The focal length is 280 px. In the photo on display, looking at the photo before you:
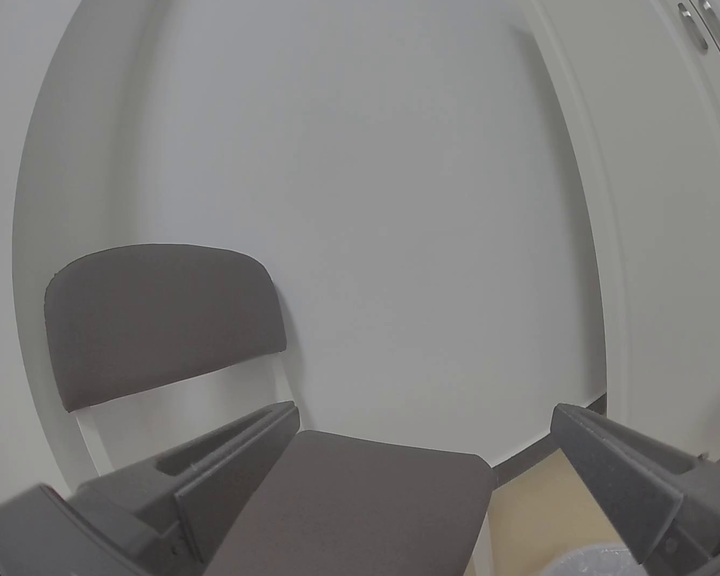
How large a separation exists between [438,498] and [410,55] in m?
0.946

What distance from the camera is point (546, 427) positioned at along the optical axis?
0.713m

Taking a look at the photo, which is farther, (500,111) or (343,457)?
(500,111)

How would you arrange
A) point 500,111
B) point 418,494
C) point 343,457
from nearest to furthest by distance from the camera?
point 418,494 → point 343,457 → point 500,111

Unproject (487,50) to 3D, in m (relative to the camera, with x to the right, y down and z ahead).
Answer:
(0.375, -0.778, 0.658)

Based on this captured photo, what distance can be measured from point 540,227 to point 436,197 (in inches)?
13.87

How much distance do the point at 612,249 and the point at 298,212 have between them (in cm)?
68.8

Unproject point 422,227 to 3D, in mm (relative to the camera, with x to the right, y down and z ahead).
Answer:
(142, -141, 628)

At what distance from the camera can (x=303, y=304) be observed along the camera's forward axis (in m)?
0.586

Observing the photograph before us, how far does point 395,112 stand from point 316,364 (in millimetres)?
616

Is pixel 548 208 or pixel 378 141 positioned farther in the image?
pixel 548 208

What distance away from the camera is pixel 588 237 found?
739 millimetres

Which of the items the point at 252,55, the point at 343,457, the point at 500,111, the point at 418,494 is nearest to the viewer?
the point at 418,494

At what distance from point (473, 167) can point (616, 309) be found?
505mm

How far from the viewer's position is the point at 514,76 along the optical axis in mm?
679

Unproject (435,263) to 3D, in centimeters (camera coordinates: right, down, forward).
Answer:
(17.6, -5.7, 63.6)

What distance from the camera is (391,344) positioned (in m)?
0.621

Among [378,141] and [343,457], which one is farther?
[378,141]

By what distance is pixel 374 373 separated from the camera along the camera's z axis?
2.012 ft

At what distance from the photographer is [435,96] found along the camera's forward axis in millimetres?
628

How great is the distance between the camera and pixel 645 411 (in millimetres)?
404

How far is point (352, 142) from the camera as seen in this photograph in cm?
59.4

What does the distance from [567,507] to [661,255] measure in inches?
26.84
